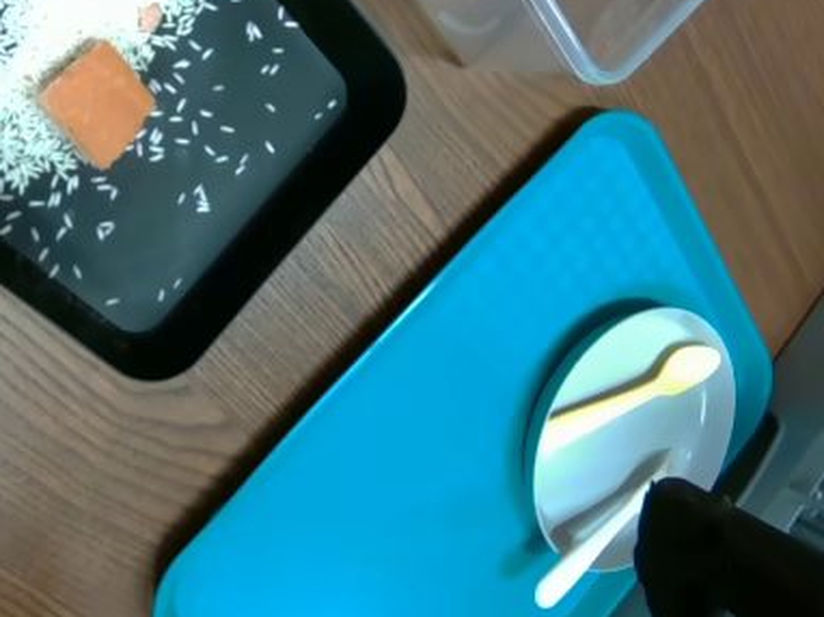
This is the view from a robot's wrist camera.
Question: Are the gripper fingertips closer than 24 cm to the teal tray near (372,542)?
Answer: No.

Question: Are the gripper fingertips closer than 61 cm to the black tray near (203,264)?
Answer: Yes.

Question: Are the gripper fingertips closer than 21 cm to the white plate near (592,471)?
Answer: No.

